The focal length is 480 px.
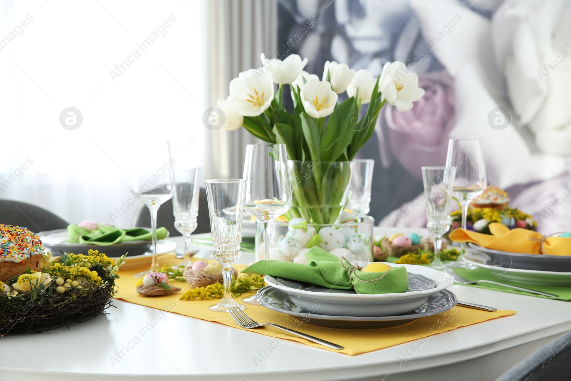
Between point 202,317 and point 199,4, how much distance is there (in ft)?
10.2

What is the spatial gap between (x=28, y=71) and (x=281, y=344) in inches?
104

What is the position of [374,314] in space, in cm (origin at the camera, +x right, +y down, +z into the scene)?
(15, 21, 80)

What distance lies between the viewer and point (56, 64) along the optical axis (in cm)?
284

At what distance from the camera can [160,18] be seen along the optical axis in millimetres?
3283

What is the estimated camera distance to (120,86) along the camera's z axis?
3.10 m

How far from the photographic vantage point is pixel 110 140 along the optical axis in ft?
10.0

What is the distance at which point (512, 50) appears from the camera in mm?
2941

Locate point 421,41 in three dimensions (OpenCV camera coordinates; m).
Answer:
(0.95, -1.04, 3.34)

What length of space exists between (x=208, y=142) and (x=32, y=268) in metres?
2.78

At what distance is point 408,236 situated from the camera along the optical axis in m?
1.46

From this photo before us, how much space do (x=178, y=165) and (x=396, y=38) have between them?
1821 mm

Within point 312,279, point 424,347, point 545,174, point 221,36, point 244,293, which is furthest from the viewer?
point 221,36

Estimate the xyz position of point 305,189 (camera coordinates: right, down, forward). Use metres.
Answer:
(0.05, 0.00, 1.27)

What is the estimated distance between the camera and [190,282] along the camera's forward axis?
3.60ft

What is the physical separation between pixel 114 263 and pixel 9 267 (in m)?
0.19

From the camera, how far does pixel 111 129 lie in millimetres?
3057

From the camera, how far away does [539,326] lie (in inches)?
32.8

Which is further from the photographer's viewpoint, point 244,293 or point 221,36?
point 221,36

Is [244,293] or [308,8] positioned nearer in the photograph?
[244,293]

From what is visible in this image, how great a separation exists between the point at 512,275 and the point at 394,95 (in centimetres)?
52

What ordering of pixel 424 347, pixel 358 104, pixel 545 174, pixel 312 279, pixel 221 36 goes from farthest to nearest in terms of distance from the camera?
pixel 221 36, pixel 545 174, pixel 358 104, pixel 312 279, pixel 424 347
